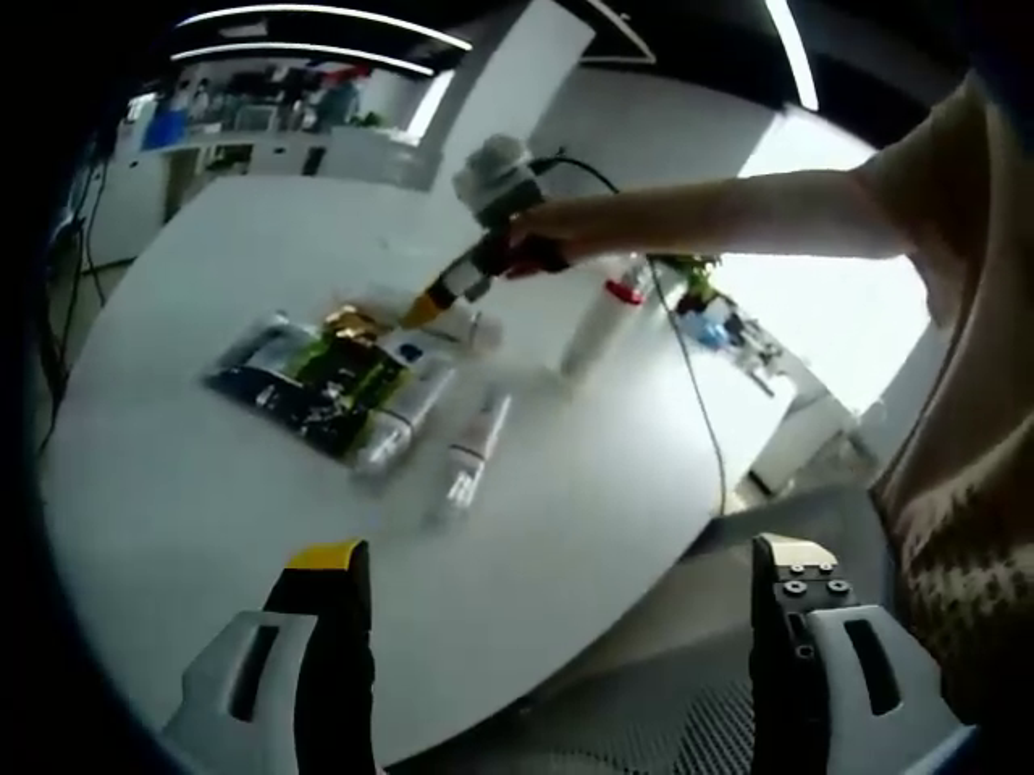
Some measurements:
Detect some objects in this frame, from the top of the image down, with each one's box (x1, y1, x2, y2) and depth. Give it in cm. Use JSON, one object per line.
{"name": "green potted plant", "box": [651, 253, 721, 313], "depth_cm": 99.3}
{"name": "white plastic tube", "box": [354, 360, 456, 475], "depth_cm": 21.2}
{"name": "white plastic tube", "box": [435, 388, 512, 522], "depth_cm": 21.6}

